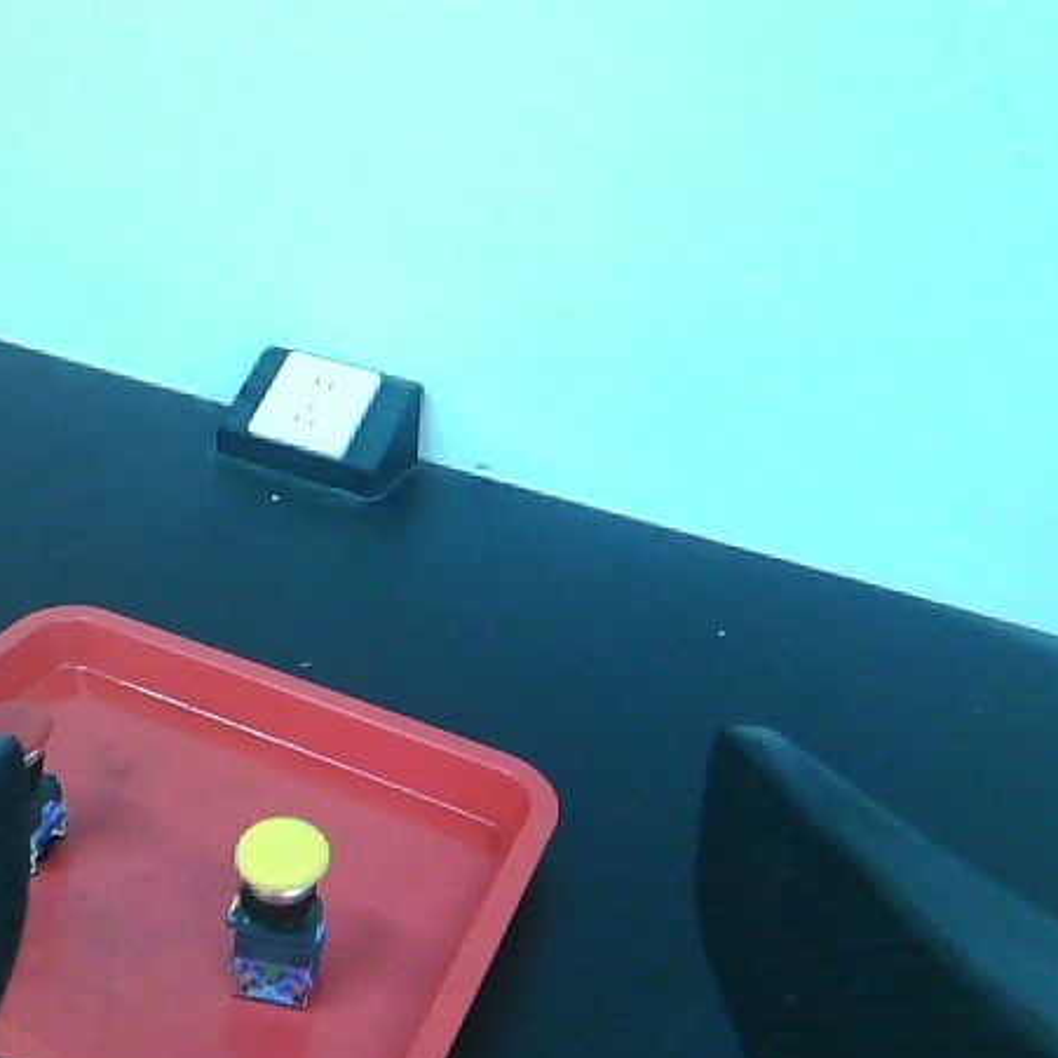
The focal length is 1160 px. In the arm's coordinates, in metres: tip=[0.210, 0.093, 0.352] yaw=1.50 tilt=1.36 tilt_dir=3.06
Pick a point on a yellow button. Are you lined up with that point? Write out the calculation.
Yellow button: pixel (282, 855)
Where the gripper would land, going straight down: below the image
Gap right in the image ~ -0.011 m
Gap up in the image ~ 0.239 m
Image right, in the arm's axes = (cos(yaw), sin(yaw)) = (cos(1.50), sin(1.50)) = (0.071, 0.997)
Image up, in the arm's axes = (-sin(yaw), cos(yaw)) = (-0.997, 0.071)
Move = gap right * image right + gap up * image up = -0.011 * (0.071, 0.997) + 0.239 * (-0.997, 0.071) = (-0.239, 0.006) m
Goal = tip + move = (0.210, 0.093) + (-0.239, 0.006) = (-0.029, 0.099) m
Length of the move = sqrt((-0.239)**2 + 0.006**2) = 0.239 m
Lined up (within 0.02 m)? 0.239 >= 0.02, so no
